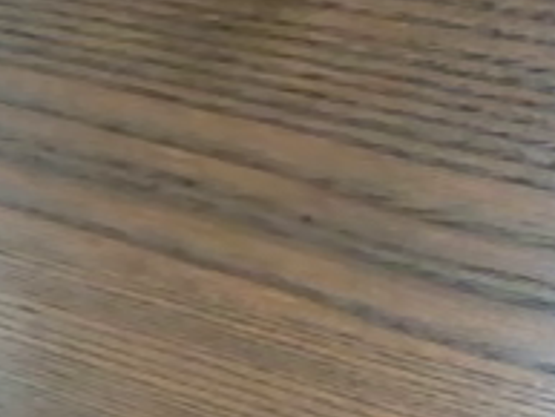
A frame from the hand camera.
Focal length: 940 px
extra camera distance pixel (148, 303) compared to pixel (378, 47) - 35 mm
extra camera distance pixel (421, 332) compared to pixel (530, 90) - 24 mm
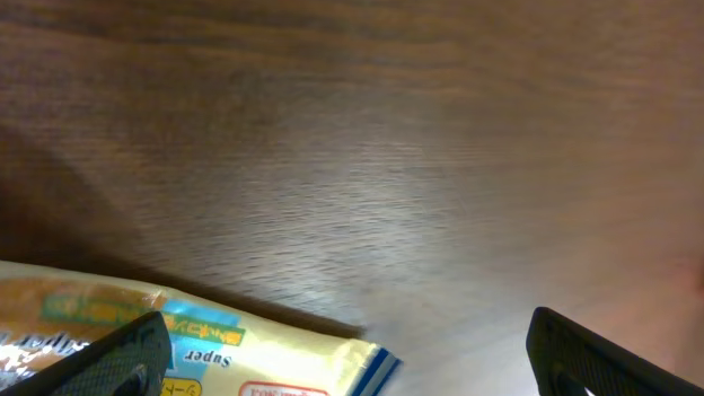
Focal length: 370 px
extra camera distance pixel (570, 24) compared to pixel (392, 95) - 34 mm
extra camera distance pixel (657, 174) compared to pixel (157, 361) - 181 mm
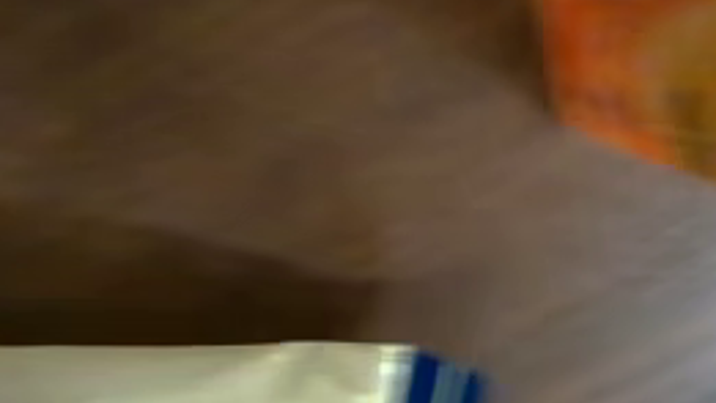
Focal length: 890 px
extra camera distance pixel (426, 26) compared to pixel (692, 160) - 30 mm
